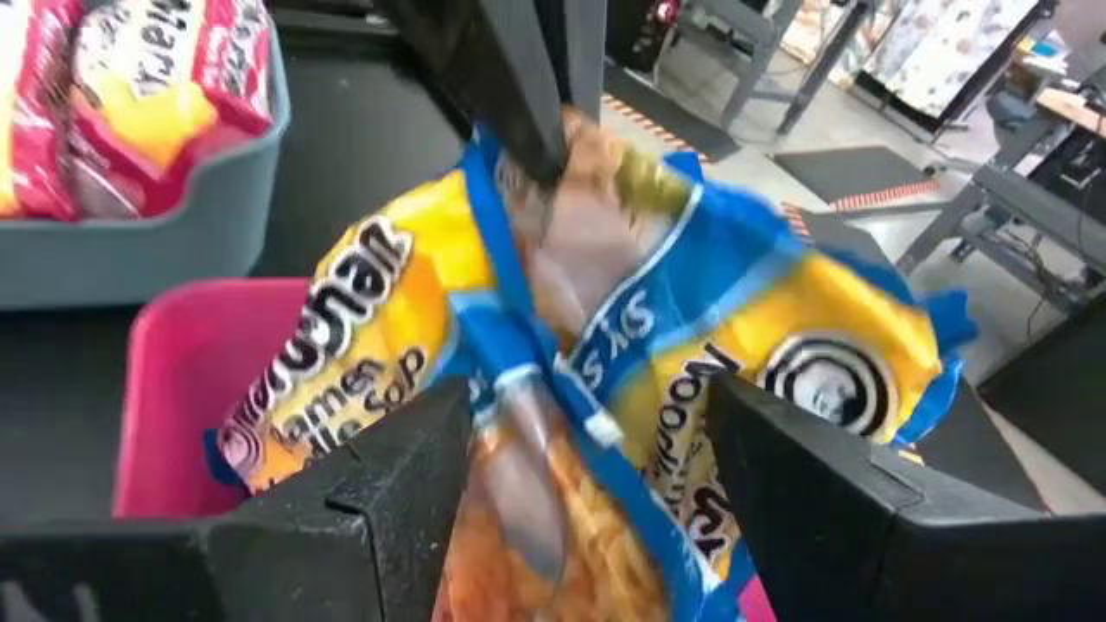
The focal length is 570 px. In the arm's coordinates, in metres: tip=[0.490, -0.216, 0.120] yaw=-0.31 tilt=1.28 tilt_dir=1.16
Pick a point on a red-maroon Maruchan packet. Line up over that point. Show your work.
Red-maroon Maruchan packet: at (170, 63)
Going straight down, the gripper lands at: (594, 433)
Offset right in the image ≈ -0.141 m
Offset up in the image ≈ 0.125 m
Image right, in the arm's axes = (cos(yaw), sin(yaw)) = (cos(-0.31), sin(-0.31)) = (0.952, -0.305)
Image up, in the arm's axes = (-sin(yaw), cos(yaw)) = (0.305, 0.952)
Move = offset right × image right + offset up × image up = -0.141 × (0.952, -0.305) + 0.125 × (0.305, 0.952) = (-0.096, 0.162) m
Goal = tip + move = (0.490, -0.216) + (-0.096, 0.162) = (0.394, -0.054) m
Length of the move = √((-0.096)² + 0.162²) = 0.188 m
Already lined up (within 0.02 m)? 0.188 ≥ 0.02, so no
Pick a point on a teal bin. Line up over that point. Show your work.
Teal bin: at (94, 261)
Going straight down, the gripper lands at: (594, 433)
Offset right in the image ≈ -0.147 m
Offset up in the image ≈ 0.079 m
Image right, in the arm's axes = (cos(yaw), sin(yaw)) = (cos(-0.31), sin(-0.31)) = (0.952, -0.305)
Image up, in the arm's axes = (-sin(yaw), cos(yaw)) = (0.305, 0.952)
Move = offset right × image right + offset up × image up = -0.147 × (0.952, -0.305) + 0.079 × (0.305, 0.952) = (-0.116, 0.120) m
Goal = tip + move = (0.490, -0.216) + (-0.116, 0.120) = (0.374, -0.096) m
Length of the move = √((-0.116)² + 0.120²) = 0.167 m
Already lined up (within 0.02 m)? 0.167 ≥ 0.02, so no
